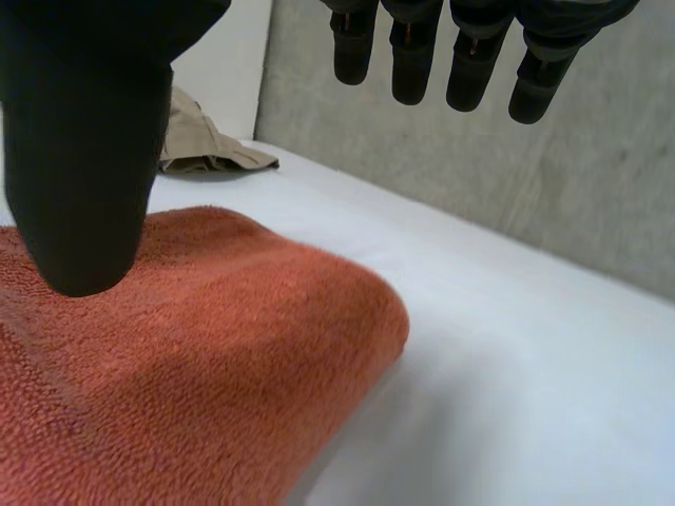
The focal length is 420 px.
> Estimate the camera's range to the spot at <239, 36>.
~80.3 centimetres
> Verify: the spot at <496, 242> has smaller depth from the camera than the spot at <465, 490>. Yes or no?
no
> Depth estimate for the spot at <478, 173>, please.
~63.2 centimetres
